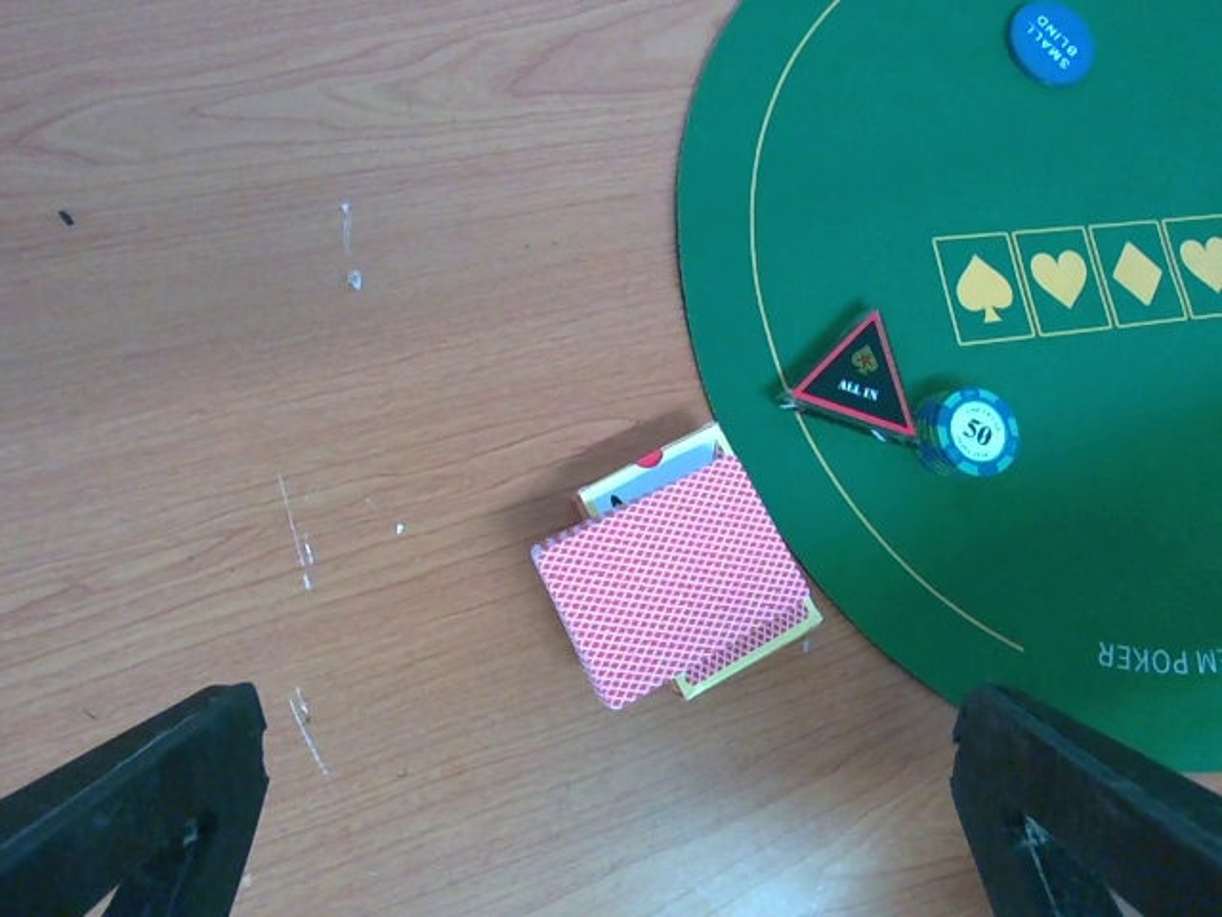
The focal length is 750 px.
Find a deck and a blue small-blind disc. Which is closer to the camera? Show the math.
Deck: pixel (673, 589), depth ≈ 28.1 cm
Blue small-blind disc: pixel (1049, 41), depth ≈ 39.0 cm
Comparison: 28.1 < 39.0
Answer: deck
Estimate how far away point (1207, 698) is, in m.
0.34
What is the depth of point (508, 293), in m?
0.32
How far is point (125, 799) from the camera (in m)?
0.07
